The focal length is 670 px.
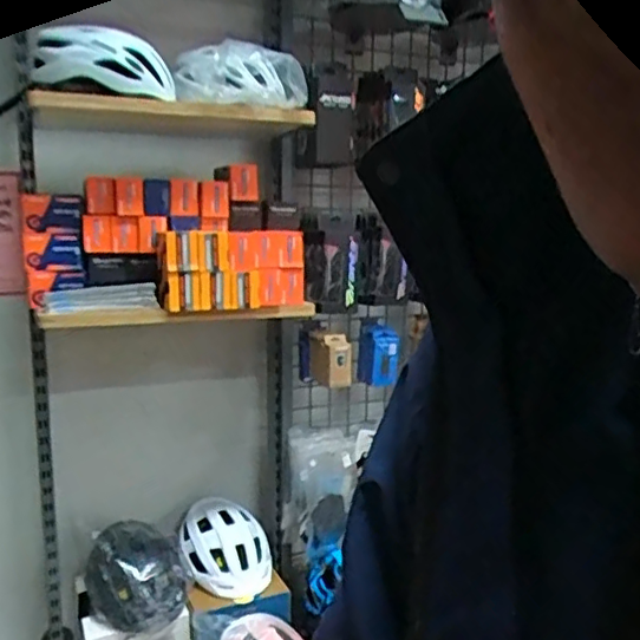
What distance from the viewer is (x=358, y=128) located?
1.455 metres

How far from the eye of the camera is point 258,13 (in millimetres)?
1799

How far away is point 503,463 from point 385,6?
143.6 cm

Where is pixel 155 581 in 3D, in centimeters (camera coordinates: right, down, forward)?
(-36.4, 57.8, 149.0)

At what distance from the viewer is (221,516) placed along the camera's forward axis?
1633mm

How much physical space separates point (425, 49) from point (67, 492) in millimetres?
1291

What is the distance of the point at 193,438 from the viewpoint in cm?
172.7

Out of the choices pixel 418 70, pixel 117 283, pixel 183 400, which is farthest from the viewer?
pixel 183 400

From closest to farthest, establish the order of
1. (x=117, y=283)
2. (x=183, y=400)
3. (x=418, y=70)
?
(x=117, y=283) → (x=418, y=70) → (x=183, y=400)

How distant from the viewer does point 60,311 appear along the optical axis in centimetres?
120.6

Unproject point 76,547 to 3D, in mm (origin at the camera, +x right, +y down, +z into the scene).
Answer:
(-575, 536, 1589)

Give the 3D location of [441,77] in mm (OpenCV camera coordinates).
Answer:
(276, -553, 1536)

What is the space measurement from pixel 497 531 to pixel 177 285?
1037 millimetres

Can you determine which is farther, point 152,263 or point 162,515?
point 162,515

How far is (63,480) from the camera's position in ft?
4.972

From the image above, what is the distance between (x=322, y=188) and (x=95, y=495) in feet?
2.924

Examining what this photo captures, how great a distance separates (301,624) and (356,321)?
0.724 metres

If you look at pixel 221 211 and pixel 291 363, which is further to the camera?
pixel 291 363

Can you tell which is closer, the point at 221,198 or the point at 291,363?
the point at 221,198

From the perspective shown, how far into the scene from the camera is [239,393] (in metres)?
1.759

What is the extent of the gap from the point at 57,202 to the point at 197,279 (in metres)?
0.298

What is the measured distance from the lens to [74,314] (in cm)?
122.0

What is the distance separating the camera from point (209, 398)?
67.44 inches
